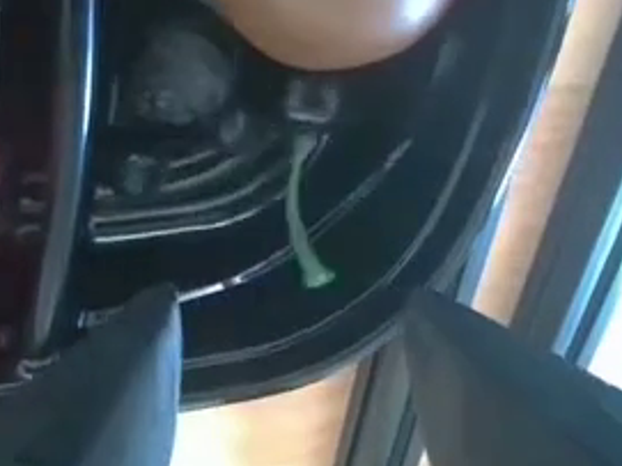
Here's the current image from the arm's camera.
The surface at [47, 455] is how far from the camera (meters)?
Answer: 0.06 meters.
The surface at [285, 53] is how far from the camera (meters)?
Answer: 0.15 meters.
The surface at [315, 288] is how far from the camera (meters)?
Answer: 0.18 meters.
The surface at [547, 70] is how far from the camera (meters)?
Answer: 0.15 meters.
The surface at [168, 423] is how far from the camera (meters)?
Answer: 0.09 meters.
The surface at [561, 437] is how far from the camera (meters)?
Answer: 0.07 meters.
